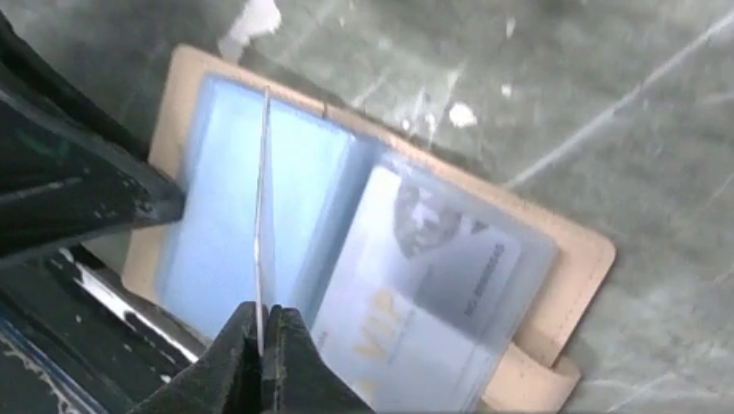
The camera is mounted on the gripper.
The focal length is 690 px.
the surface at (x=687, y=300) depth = 202 mm
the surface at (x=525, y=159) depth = 213 mm
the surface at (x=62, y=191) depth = 226 mm
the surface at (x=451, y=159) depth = 222 mm
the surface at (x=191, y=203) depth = 254 mm
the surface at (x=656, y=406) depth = 211 mm
